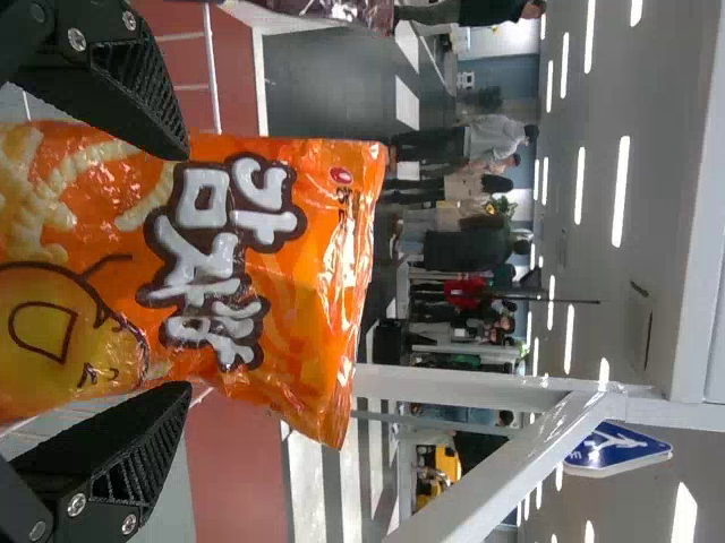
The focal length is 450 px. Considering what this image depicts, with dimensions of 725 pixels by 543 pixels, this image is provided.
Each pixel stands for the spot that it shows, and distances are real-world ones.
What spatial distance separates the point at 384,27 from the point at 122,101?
169 millimetres

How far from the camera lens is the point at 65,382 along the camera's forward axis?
7.47 inches

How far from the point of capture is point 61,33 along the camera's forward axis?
0.304 ft

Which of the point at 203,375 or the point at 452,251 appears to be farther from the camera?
the point at 452,251

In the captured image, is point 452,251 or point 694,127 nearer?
point 694,127

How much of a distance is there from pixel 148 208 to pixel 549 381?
22.1 cm

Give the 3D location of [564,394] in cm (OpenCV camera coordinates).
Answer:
(10.6, 6.7, 23.8)

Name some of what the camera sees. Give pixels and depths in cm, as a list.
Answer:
- orange bag (272, 307): 20.7 cm

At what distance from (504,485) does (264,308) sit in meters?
0.125

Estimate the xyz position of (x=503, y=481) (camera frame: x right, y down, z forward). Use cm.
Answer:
(5.2, 8.1, 16.8)

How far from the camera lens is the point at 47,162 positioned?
188 millimetres

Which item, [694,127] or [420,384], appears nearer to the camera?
[694,127]

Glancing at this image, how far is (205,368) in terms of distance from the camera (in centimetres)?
21.9

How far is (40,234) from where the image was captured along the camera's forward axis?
0.182 metres

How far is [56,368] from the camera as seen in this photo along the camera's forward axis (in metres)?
0.187

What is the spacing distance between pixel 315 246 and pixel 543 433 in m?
0.135

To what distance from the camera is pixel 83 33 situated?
0.098m

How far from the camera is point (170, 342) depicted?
203 mm
